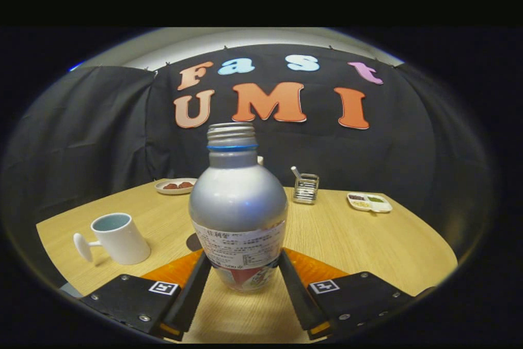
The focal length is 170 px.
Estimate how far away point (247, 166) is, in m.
0.098
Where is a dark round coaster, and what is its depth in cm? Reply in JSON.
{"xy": [194, 245], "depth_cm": 32.9}
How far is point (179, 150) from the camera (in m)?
1.032
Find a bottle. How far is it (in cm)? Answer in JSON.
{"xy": [238, 199], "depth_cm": 9.1}
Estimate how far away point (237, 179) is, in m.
0.094
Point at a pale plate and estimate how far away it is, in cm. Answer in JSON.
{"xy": [180, 191], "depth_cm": 66.5}
